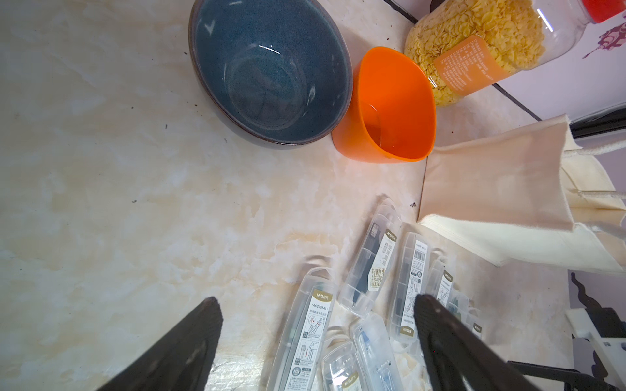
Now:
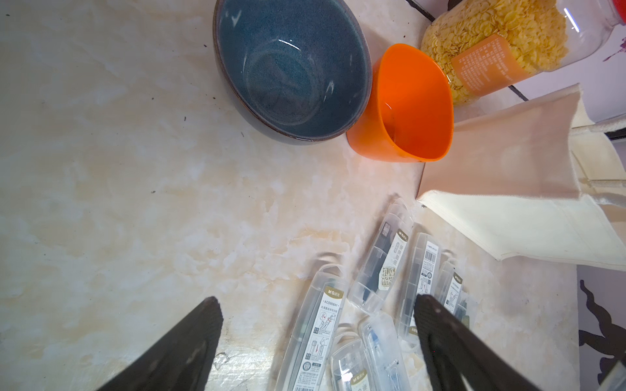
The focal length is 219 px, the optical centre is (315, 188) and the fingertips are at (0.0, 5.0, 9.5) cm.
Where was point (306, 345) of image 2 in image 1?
[296, 350]
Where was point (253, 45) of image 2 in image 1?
[234, 51]
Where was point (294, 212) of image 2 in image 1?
[280, 217]
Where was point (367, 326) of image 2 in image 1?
[358, 328]
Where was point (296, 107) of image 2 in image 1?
[280, 111]
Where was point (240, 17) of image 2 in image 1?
[215, 25]
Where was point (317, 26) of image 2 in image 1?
[298, 31]
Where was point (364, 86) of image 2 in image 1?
[345, 89]
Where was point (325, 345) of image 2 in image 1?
[315, 349]
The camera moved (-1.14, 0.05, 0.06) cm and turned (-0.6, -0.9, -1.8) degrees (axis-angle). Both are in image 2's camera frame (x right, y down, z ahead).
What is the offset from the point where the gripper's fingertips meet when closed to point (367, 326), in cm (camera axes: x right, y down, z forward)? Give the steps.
Match in image 1: (358, 328)
Lens distortion: small
Corrected for the turn = (358, 328) rotated by (0.6, 0.9, 1.8) degrees = (357, 327)
Parallax in x = 357 - 367 = -10 px
Pixels from centre = 357 - 315 = 42 px
Depth = (focal length * move right - pixels from centre * move ahead) / parallax = (219 * (-1.14) - 42 * 0.06) / (-10) = (-249.66 - 2.52) / (-10) = -252.18 / (-10) = 25.2 cm
Right of the camera ≈ 6.0 cm
Down from the camera ≈ 14.9 cm
Offset = (right, down, depth) - fingertips = (6.0, 14.9, 25.2) - (0.0, 5.0, 9.5) = (6.0, 9.9, 15.7) cm
If I closed now, would that point be between the fingertips? no
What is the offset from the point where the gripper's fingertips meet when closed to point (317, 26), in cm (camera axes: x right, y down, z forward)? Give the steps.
Match in image 1: (298, 31)
Lens distortion: small
Corrected for the turn = (298, 31) rotated by (0.6, 0.9, 1.8) degrees = (306, 27)
Parallax in x = 306 - 317 = -11 px
Pixels from centre = 306 - 315 = -9 px
Depth = (focal length * move right - pixels from centre * move ahead) / parallax = (219 * (-1.14) - (-9) * 0.06) / (-11) = (-249.66 - (-0.54)) / (-11) = -249.12 / (-11) = 22.6 cm
Right of the camera ≈ 0.2 cm
Down from the camera ≈ -15.6 cm
Offset = (right, down, depth) - fingertips = (0.2, -15.6, 22.6) - (0.0, 5.0, 9.5) = (0.2, -20.6, 13.1) cm
If I closed now, would that point be between the fingertips? no
